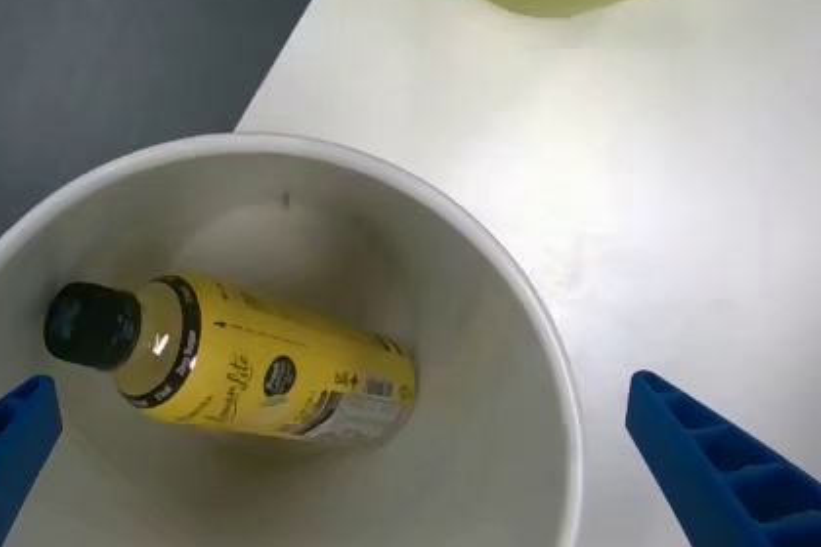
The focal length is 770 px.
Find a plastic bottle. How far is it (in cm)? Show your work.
Position in the image: (247, 370)
Opposite edges: (218, 430), (241, 289)
Size in pixels = sqrt((241 - 218)**2 + (430 - 289)**2) = 143 px
Physical size ~ 6.1 cm
Distance = focal length * physical size / size in pixels = 770 * 6.1 / 143 = 32.8 cm
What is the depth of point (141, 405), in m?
0.307
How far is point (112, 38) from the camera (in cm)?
46.7
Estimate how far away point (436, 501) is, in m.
0.336
